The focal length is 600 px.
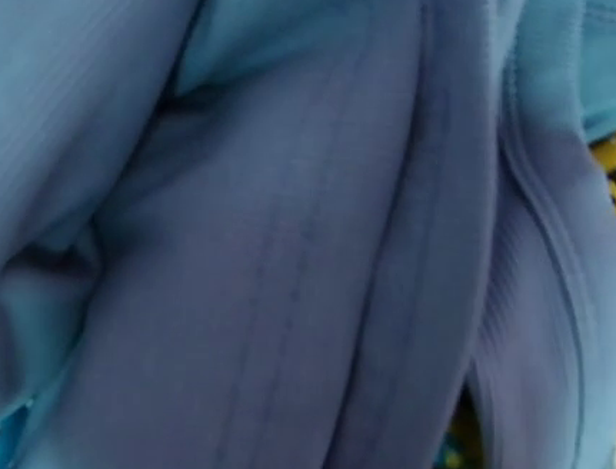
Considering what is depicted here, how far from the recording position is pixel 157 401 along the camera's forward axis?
97 mm

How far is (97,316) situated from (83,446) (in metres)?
0.025

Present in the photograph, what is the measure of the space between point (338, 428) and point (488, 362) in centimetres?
2.7

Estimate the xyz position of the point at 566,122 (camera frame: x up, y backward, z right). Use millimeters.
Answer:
(24, -119, 56)

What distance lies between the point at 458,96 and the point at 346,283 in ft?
0.113

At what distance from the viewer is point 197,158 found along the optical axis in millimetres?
105

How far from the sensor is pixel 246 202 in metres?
0.098

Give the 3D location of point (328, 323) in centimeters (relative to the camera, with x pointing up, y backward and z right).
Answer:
(-1.4, -9.5, 0.3)

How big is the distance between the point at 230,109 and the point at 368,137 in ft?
0.090

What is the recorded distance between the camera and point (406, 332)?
0.093 meters

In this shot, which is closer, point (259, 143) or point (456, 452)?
point (259, 143)

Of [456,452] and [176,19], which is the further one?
[456,452]

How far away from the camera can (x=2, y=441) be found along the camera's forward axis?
122 millimetres

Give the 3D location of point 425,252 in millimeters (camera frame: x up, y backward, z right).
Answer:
(-3, -93, 18)

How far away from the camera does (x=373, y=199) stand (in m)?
0.094

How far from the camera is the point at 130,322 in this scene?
0.101 meters

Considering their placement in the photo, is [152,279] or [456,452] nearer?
[152,279]

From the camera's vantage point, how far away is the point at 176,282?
0.099 meters

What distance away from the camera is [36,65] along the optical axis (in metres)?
0.082

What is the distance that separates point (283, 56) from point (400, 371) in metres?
0.059

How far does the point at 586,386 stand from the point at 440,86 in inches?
2.27
